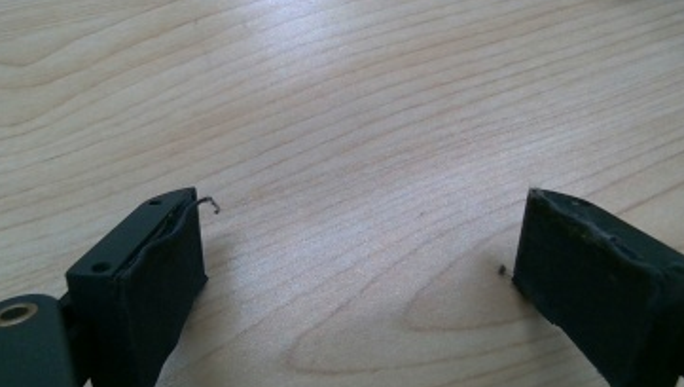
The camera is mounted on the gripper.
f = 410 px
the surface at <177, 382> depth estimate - 0.089 metres
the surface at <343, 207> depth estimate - 0.112 metres
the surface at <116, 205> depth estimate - 0.108 metres
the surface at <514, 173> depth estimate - 0.119 metres
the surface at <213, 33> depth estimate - 0.140 metres
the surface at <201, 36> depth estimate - 0.140 metres
